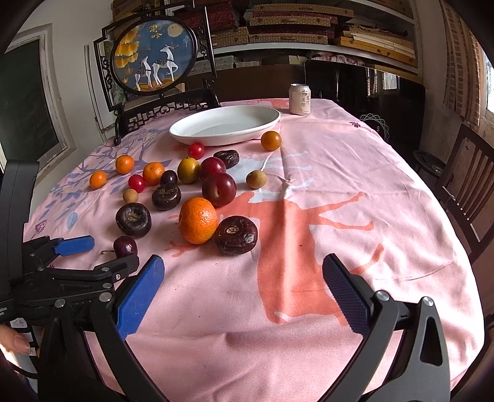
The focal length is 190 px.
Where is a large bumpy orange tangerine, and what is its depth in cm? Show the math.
Location: (198, 218)
Opposite edges: (187, 241), (207, 200)
Span in pixels = √((207 - 187)² + (241 - 200)²) = 46 px
Real span ≈ 4.3 cm
Distance = focal length · real span / span in pixels = 190 · 4.3 / 46 = 17.8 cm
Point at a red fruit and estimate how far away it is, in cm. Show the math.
Location: (213, 165)
Opposite edges: (199, 171), (223, 162)
Span in pixels = √((223 - 199)² + (171 - 162)²) = 26 px
Real span ≈ 3.6 cm
Distance = focal length · real span / span in pixels = 190 · 3.6 / 26 = 26.3 cm
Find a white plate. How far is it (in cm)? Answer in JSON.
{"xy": [227, 124], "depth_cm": 45.6}
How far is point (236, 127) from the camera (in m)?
0.428
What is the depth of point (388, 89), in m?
1.560
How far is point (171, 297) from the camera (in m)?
0.143
